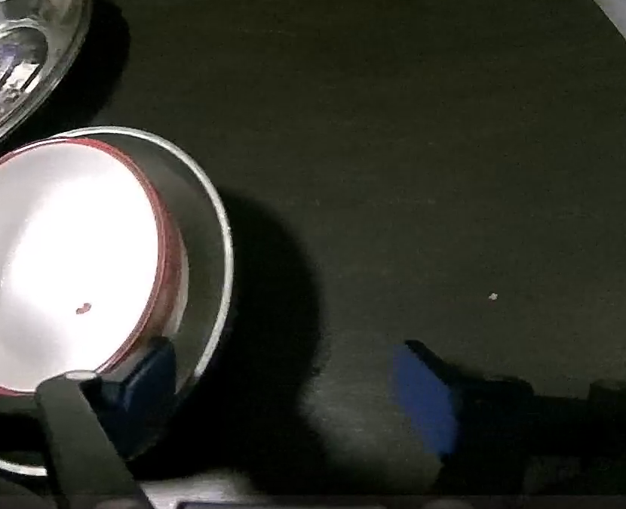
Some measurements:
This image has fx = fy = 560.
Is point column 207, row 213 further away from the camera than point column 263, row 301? no
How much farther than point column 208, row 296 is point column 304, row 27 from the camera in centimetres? about 10.9 cm
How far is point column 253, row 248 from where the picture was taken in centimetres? about 22.6 cm
